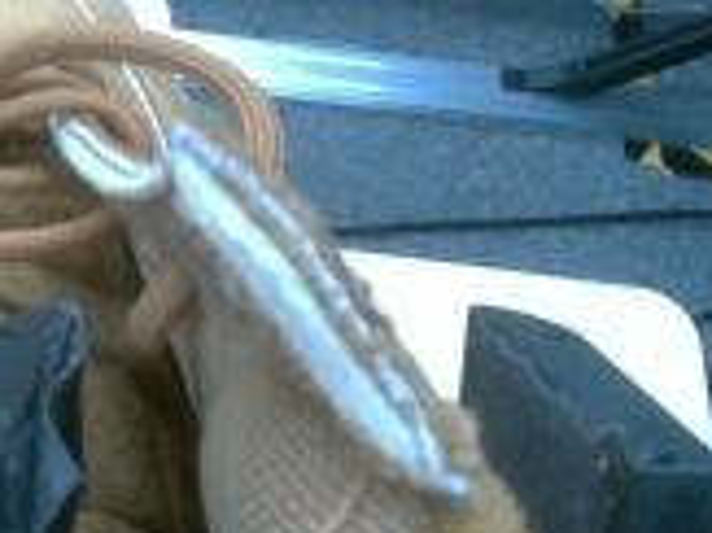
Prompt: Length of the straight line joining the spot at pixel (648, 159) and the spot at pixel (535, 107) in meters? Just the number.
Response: 0.17

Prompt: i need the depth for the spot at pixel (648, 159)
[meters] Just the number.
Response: 1.41

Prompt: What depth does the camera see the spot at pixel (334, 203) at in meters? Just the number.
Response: 1.25

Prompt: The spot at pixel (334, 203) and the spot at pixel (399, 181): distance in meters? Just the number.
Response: 0.10

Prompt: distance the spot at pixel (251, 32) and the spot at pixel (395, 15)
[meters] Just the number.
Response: 0.22

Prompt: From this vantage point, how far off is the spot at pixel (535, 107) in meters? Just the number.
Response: 1.41

